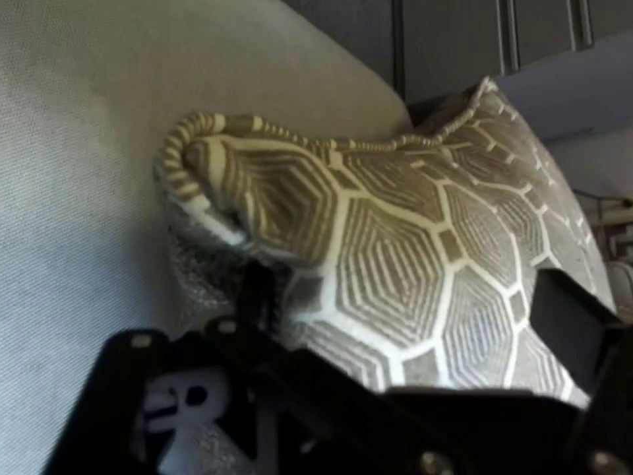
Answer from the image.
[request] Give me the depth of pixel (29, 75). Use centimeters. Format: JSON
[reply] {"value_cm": 20.8}
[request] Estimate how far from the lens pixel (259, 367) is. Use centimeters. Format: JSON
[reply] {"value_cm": 9.4}
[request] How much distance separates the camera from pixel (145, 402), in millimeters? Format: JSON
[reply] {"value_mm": 90}
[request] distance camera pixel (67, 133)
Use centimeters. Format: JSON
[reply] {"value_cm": 21.8}
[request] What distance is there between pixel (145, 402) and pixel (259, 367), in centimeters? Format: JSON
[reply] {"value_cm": 2.2}
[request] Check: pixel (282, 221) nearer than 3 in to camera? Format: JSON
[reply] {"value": false}
